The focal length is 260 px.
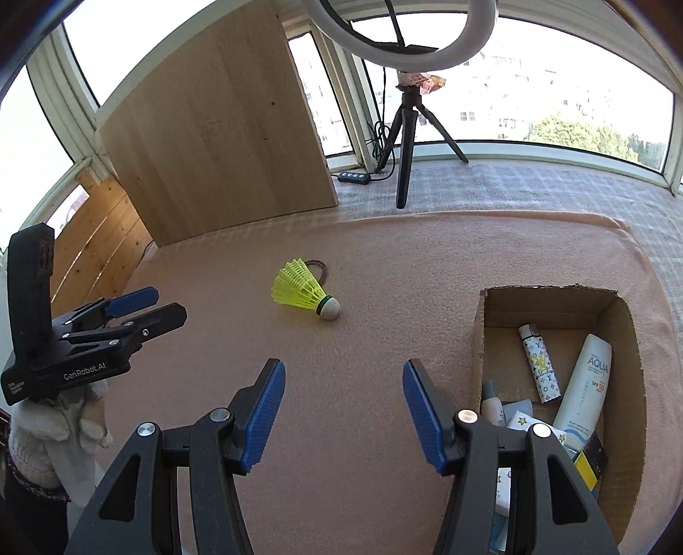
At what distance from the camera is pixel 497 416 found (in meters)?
0.176

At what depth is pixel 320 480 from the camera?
21.0 centimetres

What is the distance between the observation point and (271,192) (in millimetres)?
447

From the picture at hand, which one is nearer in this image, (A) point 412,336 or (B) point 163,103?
(A) point 412,336

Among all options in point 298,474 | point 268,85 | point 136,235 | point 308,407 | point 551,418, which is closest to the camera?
point 551,418

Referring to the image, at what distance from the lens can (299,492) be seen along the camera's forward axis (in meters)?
0.206

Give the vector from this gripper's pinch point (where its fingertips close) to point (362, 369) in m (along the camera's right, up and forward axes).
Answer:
(0.019, -0.039, 0.138)

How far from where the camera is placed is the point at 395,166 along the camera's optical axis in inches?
18.71

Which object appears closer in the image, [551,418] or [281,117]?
[551,418]

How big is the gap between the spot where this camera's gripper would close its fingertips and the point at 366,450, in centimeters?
14.1

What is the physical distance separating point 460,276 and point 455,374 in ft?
0.397

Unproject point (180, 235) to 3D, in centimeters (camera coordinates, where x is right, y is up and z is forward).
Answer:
(-41.5, 15.7, 56.8)

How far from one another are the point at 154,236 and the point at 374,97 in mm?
655

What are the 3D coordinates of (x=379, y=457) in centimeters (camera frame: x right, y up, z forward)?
(3.4, -14.8, 21.0)

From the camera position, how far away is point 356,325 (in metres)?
0.299

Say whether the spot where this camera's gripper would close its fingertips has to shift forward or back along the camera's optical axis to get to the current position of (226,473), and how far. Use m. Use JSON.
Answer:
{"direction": "back", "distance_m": 0.076}

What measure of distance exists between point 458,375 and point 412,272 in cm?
14.0

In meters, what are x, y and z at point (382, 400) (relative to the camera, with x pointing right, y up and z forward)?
(0.039, -0.101, 0.242)

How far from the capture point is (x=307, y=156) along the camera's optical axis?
0.384 m

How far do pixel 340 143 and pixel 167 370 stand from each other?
21.48 inches

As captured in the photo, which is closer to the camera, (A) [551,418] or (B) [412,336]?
(A) [551,418]

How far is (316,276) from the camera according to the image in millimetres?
359

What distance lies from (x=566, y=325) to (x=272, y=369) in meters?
0.285

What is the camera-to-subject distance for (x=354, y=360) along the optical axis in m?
0.275

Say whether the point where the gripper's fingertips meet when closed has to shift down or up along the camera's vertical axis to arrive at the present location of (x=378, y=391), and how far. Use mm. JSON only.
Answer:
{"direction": "down", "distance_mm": 57}

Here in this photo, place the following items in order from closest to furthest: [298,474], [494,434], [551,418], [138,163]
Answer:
[494,434] → [551,418] → [298,474] → [138,163]

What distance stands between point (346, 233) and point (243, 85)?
0.309 metres
